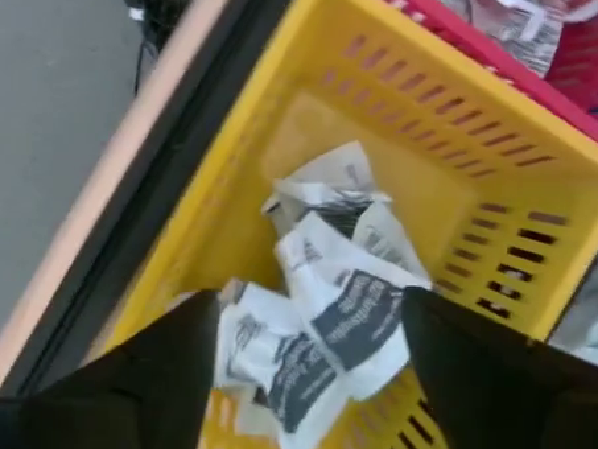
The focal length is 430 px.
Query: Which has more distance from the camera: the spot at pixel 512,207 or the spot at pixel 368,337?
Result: The spot at pixel 512,207
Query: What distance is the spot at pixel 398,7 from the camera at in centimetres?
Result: ~12.4 cm
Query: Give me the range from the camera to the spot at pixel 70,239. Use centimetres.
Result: ~15.1 cm
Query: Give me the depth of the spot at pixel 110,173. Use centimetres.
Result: ~15.1 cm
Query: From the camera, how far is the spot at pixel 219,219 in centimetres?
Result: ~16.2 cm
